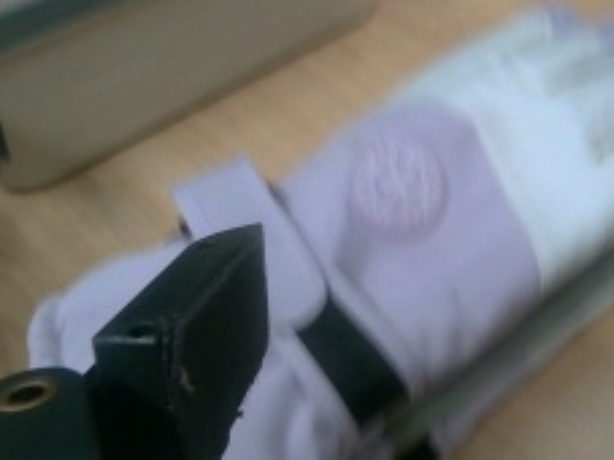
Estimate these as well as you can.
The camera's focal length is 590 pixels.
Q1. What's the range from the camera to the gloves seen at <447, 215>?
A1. Around 0.17m.

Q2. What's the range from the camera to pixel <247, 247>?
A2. Around 0.09m.

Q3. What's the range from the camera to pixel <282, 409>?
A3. Around 0.14m.

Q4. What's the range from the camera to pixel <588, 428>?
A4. Around 0.18m.

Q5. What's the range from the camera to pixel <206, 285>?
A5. Around 0.08m.

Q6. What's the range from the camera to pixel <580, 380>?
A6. Around 0.19m.

